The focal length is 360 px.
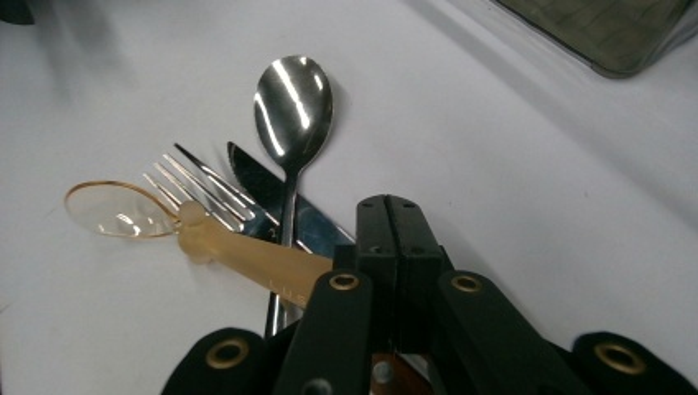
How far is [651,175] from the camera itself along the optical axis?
0.12 m

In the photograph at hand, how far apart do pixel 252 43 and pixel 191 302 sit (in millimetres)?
135

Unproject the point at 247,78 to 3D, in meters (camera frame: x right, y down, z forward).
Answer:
(-0.051, -0.060, 0.180)

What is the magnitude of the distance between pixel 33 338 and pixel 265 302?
0.315 ft

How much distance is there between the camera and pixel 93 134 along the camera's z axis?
0.605ft

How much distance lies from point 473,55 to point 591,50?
45 mm

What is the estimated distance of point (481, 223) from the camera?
12.6 cm

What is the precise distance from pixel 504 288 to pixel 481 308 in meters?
0.06

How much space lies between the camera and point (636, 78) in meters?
0.14

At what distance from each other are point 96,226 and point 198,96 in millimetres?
77

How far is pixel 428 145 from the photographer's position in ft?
0.47

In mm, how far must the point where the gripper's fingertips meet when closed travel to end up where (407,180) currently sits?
33

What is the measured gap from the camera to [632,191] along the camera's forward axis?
121 millimetres

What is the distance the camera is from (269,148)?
0.15 m

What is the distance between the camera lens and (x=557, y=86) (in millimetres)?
145

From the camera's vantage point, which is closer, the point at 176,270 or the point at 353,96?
the point at 176,270

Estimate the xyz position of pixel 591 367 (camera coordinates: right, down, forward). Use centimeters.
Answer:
(3.5, 2.5, 5.1)

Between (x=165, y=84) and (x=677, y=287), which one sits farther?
(x=165, y=84)

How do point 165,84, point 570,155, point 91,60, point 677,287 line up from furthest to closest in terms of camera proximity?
point 91,60 > point 165,84 > point 570,155 > point 677,287

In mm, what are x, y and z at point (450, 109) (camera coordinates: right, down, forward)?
(42, -37, 149)

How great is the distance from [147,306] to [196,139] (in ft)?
0.25

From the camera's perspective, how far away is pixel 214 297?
0.435ft

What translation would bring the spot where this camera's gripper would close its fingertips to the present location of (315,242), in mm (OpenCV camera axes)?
(-21, 10, 20)

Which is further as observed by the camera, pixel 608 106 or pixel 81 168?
pixel 81 168

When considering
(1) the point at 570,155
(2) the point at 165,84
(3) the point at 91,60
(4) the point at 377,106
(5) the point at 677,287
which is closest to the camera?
(5) the point at 677,287

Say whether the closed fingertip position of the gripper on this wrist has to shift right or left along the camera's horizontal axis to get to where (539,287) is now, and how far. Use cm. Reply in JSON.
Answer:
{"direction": "right", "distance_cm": 5.2}

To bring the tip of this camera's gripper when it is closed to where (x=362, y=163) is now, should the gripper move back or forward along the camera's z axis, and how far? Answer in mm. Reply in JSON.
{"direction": "forward", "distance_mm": 33}
